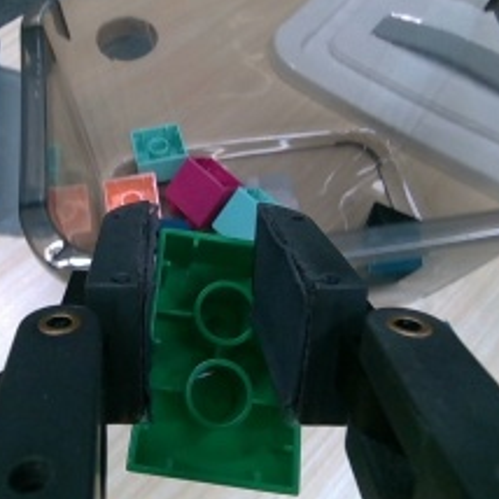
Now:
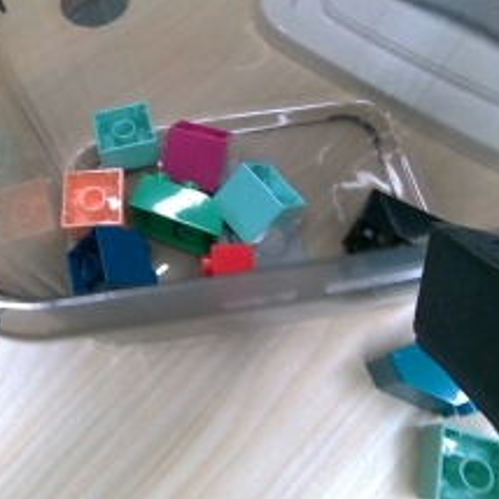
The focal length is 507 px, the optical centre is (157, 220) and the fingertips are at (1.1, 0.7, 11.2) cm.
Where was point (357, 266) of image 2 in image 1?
[371, 237]
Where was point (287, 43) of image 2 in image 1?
[298, 78]
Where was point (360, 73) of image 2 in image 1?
[362, 106]
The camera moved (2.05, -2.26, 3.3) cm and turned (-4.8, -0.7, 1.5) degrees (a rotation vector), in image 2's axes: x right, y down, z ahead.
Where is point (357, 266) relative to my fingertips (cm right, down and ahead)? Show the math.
In image 1: (371, 237)
Lens distortion: small
Without the rotation = (371, 237) rotated by (4.8, 0.7, -1.5) degrees = (378, 189)
Shift in y = 189 − 266 = -77 px
Pixels from centre = 189 − 220 = -31 px
Depth = (focal length × move down − pixels from centre × move ahead) ÷ shift = (507 × (-2.26) − (-31) × 3.3) ÷ (-77) = (-1145.82 − (-102.3)) ÷ (-77) = -1043.52 ÷ (-77) = 13.6 cm
Right of the camera = (x − centre x) × depth ÷ focal length = (357 − 157) × 13.6 ÷ 507 = 5.4 cm
Down from the camera = (y − centre y) × depth ÷ focal length = (266 − 220) × 13.6 ÷ 507 = 1.2 cm
Offset = (right, down, depth) − fingertips = (5.4, 1.2, 13.6) − (1.1, 0.7, 11.2) = (4.3, 0.5, 2.4) cm
Between the fingers? no
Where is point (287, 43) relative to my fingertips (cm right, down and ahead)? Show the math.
In image 1: (298, 78)
Lens distortion: small
Without the rotation = (298, 78) rotated by (4.8, 0.7, -1.5) degrees = (304, 26)
Shift in x = 304 − 287 = 17 px
Pixels from centre = 304 − 157 = 147 px
Depth = (focal length × move right − pixels from centre × move ahead) ÷ shift = (507 × 2.05 − 147 × 3.3) ÷ 17 = (1039.35 − 485.1) ÷ 17 = 554.25 ÷ 17 = 32.6 cm
Right of the camera = (x − centre x) × depth ÷ focal length = (287 − 157) × 32.6 ÷ 507 = 8.4 cm
Down from the camera = (y − centre y) × depth ÷ focal length = (43 − 220) × 32.6 ÷ 507 = -11.4 cm
Offset = (right, down, depth) − fingertips = (8.4, -11.4, 32.6) − (1.1, 0.7, 11.2) = (7.3, -12.1, 21.4) cm
Between the fingers? no
